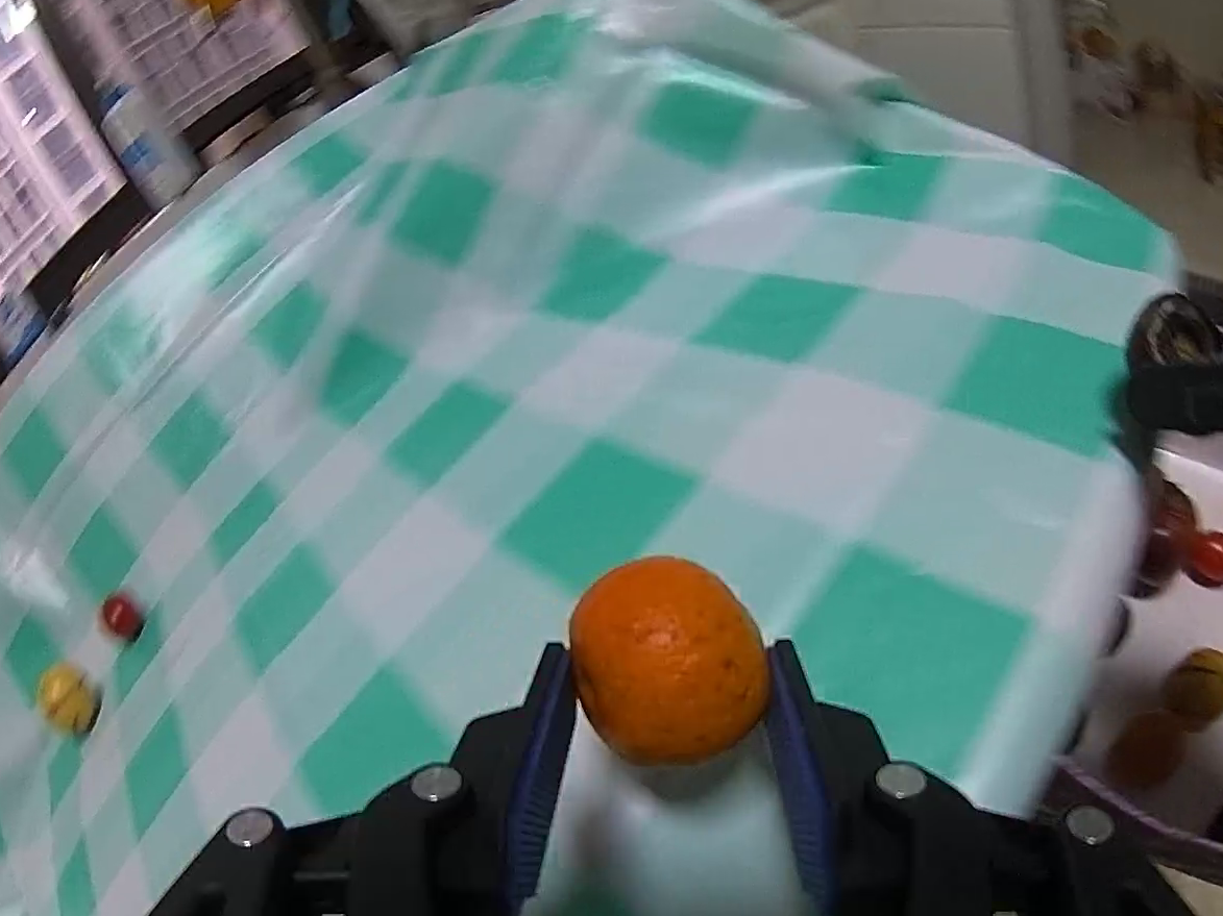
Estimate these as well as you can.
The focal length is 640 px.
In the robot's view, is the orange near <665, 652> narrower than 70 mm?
Yes.

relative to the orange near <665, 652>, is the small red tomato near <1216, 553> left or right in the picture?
Right.

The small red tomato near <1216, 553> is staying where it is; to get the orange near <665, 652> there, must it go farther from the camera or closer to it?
Farther.

